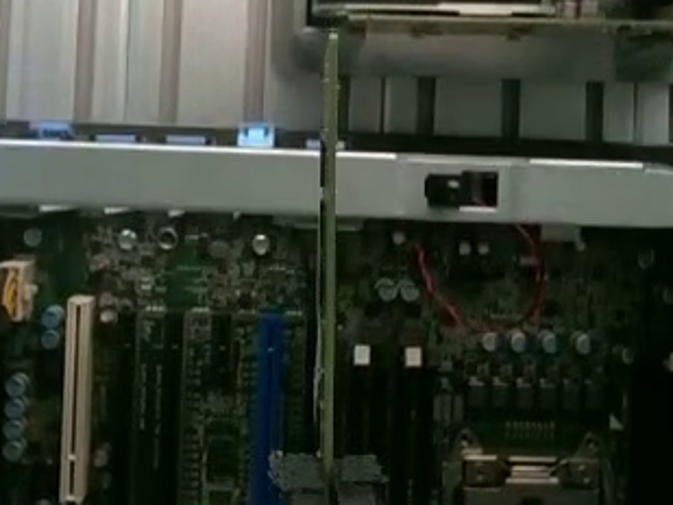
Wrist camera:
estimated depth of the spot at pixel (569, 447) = 393 millimeters
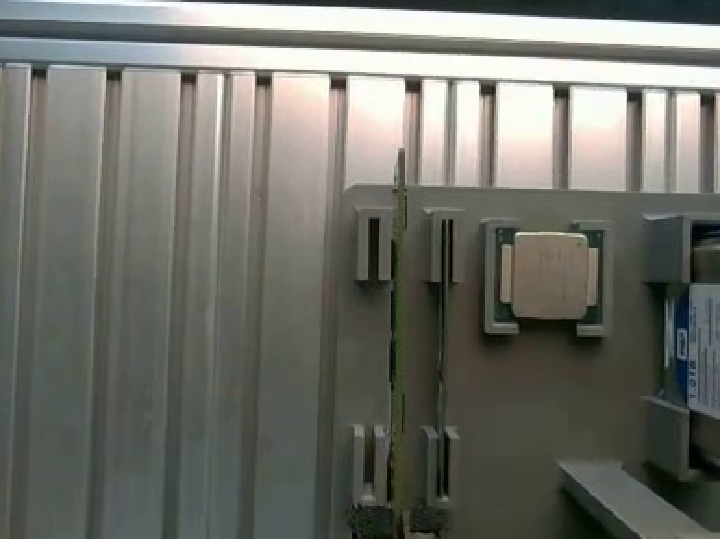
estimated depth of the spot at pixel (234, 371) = 382 millimeters
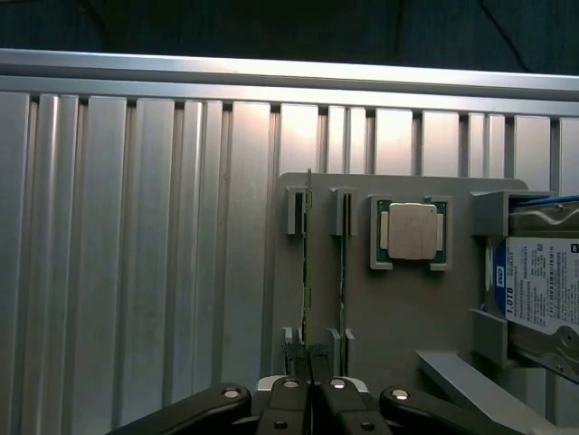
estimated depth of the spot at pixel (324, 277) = 283 millimeters
